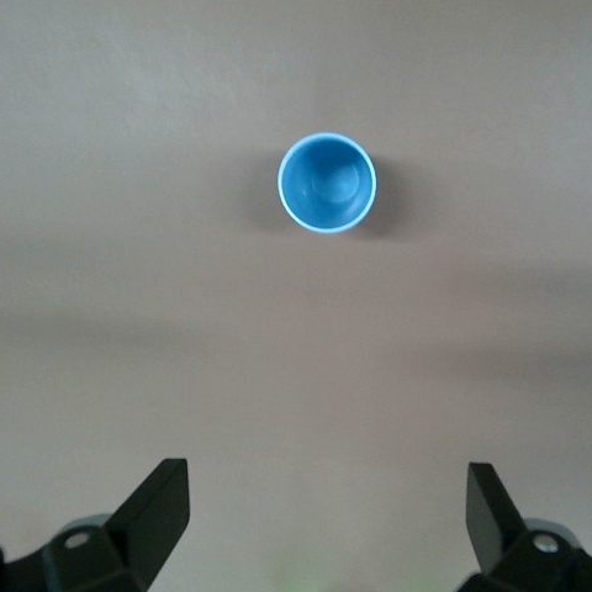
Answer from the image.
[request] Left or right: which way must the jaws travel to line up with the light-blue cup at (326, 173)?
(A) left (B) right
[reply] A
[request] Looking through the gripper camera, what's the vertical distance between the gripper's aim line and the light-blue cup at (326, 173)?
(A) 14.5 cm up (B) 14.5 cm down
[reply] A
[request] Tell me how much farther the gripper must advance to line up with the light-blue cup at (326, 173).
(A) 22.1 cm (B) 32.3 cm
[reply] B
